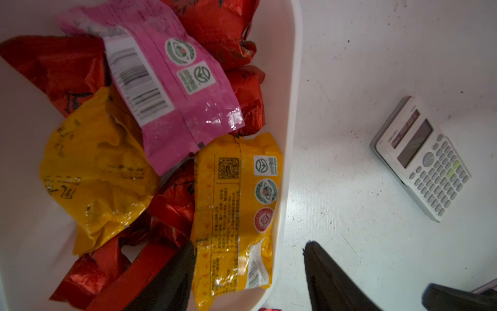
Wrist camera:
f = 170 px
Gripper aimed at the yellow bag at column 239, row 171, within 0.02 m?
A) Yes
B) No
B)
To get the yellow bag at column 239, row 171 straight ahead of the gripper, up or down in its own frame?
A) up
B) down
A)
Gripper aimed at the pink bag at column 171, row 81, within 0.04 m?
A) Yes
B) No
B)
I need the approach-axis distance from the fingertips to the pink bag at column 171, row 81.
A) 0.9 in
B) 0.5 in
A)
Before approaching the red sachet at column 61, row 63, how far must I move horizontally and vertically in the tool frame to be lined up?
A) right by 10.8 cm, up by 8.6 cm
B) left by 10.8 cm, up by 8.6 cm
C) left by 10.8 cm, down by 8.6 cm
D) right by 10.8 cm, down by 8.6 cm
B)
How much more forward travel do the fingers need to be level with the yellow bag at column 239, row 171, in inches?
1.0 in.
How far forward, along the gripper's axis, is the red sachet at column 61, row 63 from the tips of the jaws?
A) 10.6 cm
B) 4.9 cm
B)
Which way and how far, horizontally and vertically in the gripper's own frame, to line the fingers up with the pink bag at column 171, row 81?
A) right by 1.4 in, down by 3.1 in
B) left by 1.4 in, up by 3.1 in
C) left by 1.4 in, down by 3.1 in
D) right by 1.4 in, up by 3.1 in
B)
